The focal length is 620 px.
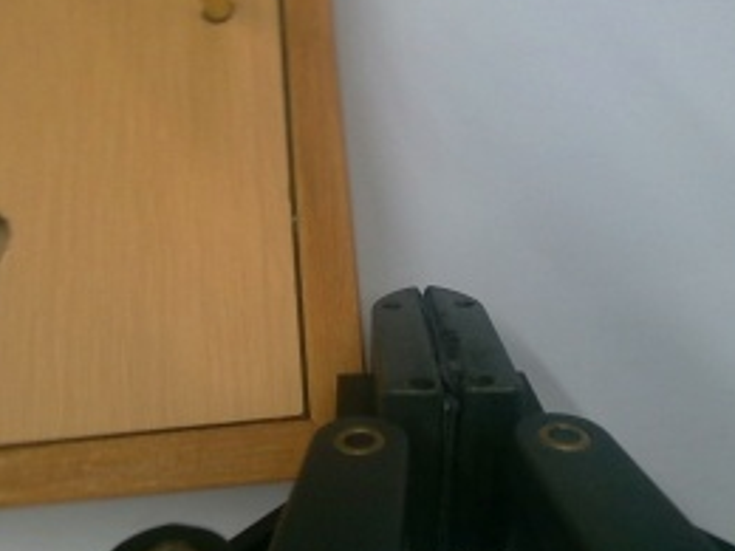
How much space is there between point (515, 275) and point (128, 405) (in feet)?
0.253

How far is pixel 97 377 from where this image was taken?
0.307ft

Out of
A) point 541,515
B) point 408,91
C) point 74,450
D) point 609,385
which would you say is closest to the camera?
point 541,515

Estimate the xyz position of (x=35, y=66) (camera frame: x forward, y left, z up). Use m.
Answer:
(0.120, 0.065, 0.041)

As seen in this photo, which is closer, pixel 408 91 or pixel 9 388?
pixel 9 388

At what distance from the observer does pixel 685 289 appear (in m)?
0.123

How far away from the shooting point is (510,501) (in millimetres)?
71

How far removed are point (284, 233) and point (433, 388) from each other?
0.131 ft

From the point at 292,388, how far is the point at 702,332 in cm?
8.3

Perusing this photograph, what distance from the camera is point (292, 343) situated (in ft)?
0.310

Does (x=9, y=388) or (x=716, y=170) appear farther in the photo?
(x=716, y=170)

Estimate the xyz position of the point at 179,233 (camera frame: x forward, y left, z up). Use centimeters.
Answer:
(10.3, 3.1, 0.7)

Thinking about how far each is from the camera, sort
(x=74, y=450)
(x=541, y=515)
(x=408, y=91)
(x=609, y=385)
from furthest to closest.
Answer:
1. (x=408, y=91)
2. (x=609, y=385)
3. (x=74, y=450)
4. (x=541, y=515)

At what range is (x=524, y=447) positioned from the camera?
0.218 ft

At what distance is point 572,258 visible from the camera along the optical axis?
0.415ft

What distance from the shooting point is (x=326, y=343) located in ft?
0.309

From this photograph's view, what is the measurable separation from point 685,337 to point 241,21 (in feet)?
0.354

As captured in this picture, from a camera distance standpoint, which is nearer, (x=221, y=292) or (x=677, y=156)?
(x=221, y=292)

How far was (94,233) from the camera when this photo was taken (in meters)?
0.104

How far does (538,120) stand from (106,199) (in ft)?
0.296

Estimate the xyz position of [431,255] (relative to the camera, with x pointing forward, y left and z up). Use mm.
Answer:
(128, -13, 4)

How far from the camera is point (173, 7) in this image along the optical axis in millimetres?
125
